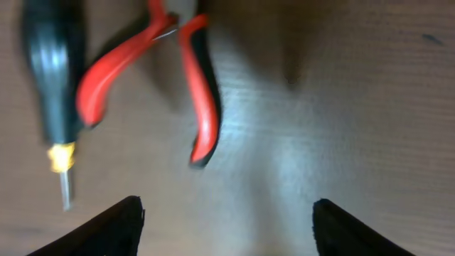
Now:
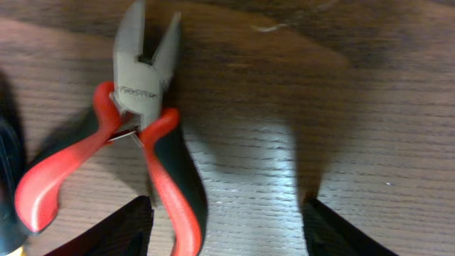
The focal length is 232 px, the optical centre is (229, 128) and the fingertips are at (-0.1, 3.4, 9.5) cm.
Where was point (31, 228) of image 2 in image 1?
[85, 122]
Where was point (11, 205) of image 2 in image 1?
[73, 102]
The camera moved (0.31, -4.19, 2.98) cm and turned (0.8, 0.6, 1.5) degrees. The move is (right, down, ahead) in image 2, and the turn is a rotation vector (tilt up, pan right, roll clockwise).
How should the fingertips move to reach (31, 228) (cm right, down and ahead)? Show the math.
Match in image 1: (85, 122)
Lens distortion: small
Corrected for the turn = (85, 122) rotated by (-0.8, -0.6, -1.5) degrees = (82, 129)
Parallax in y = 129 − 228 = -99 px
Pixels from centre = 129 − 128 = 1 px
Depth = (focal length × move down − pixels from centre × move ahead) ÷ parallax = (232 × (-4.19) − 1 × 2.98) ÷ (-99) = (-972.08 − 2.98) ÷ (-99) = -975.06 ÷ (-99) = 9.8 cm
Right of the camera = (x − centre x) × depth ÷ focal length = (31 − 229) × 9.8 ÷ 232 = -8.4 cm
Down from the camera = (y − centre y) × depth ÷ focal length = (228 − 128) × 9.8 ÷ 232 = 4.2 cm
From the fingertips = (right, down, depth) − fingertips = (-8.4, 4.2, 9.8) − (-0.1, 3.4, 9.5) = (-8.3, 0.8, 0.3) cm
Between the fingers? no
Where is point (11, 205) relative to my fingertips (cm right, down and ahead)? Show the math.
Match in image 1: (73, 102)
Lens distortion: small
Corrected for the turn = (73, 102) rotated by (-0.8, -0.6, -1.5) degrees = (69, 109)
Parallax in y = 109 − 205 = -96 px
Pixels from centre = 109 − 128 = -19 px
Depth = (focal length × move down − pixels from centre × move ahead) ÷ parallax = (232 × (-4.19) − (-19) × 2.98) ÷ (-96) = (-972.08 − (-56.62)) ÷ (-96) = -915.46 ÷ (-96) = 9.5 cm
Right of the camera = (x − centre x) × depth ÷ focal length = (11 − 229) × 9.5 ÷ 232 = -8.9 cm
Down from the camera = (y − centre y) × depth ÷ focal length = (205 − 128) × 9.5 ÷ 232 = 3.2 cm
From the fingertips = (right, down, depth) − fingertips = (-8.9, 3.2, 9.5) − (-0.1, 3.4, 9.5) = (-8.8, -0.2, 0.0) cm
Between the fingers? no
